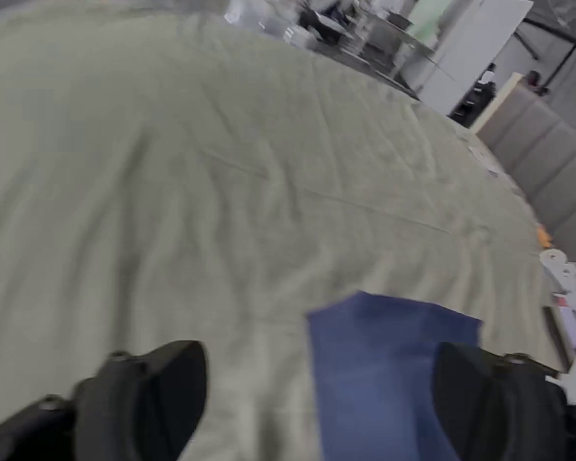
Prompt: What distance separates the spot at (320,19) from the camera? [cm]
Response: 310.0

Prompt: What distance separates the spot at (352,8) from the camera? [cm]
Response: 321.7

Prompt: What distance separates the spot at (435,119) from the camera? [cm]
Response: 88.2

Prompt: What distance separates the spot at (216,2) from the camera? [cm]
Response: 320.8

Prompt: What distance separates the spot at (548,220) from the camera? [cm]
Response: 68.3

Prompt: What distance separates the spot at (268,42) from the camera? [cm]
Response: 71.9

